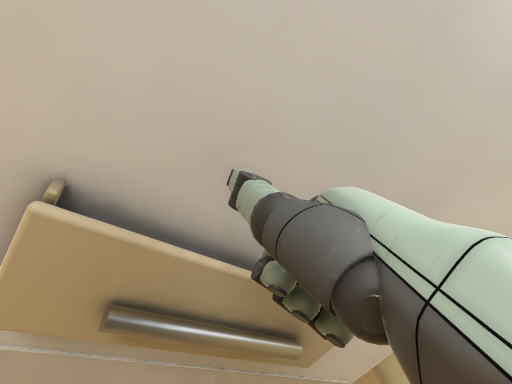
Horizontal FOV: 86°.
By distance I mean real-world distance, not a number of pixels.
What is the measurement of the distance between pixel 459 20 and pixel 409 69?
49mm

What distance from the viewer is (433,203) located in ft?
1.11

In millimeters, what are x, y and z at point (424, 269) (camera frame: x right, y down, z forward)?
(42, 20, 70)

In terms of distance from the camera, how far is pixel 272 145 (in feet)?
0.79

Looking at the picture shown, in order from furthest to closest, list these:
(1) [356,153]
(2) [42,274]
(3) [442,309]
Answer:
(1) [356,153] → (2) [42,274] → (3) [442,309]

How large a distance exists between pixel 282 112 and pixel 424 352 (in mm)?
195

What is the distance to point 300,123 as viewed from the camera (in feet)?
0.78

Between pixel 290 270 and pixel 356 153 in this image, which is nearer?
pixel 290 270

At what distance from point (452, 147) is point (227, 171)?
0.24 meters

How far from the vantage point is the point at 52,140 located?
196 mm

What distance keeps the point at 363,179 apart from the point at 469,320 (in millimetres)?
246

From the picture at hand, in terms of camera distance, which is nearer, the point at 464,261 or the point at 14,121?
the point at 464,261

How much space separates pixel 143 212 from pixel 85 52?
128 millimetres

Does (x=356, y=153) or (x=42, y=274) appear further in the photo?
(x=356, y=153)

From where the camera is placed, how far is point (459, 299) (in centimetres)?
6.0

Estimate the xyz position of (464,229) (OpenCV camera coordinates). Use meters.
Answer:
(0.055, 0.010, 0.073)

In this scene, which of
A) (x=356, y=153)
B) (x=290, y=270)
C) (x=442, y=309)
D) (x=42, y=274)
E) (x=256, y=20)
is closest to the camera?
(x=442, y=309)

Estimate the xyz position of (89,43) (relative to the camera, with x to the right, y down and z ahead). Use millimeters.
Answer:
(-103, -92, 172)

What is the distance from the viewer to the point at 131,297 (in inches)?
9.98

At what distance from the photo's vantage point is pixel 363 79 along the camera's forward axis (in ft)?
0.75

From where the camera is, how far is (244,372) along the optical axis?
17.58 inches

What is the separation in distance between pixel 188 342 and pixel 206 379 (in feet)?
0.68

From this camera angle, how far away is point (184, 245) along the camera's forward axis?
0.911 feet
